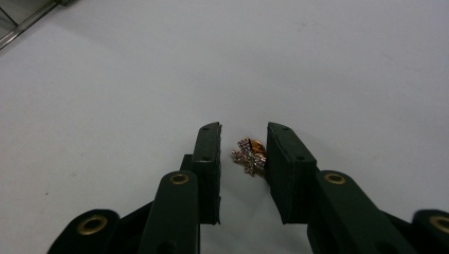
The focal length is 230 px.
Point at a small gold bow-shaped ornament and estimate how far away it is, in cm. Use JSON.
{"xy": [250, 156], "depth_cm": 9.7}
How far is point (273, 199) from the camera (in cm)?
10.2
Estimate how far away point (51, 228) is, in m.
0.098
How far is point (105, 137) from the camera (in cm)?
11.9
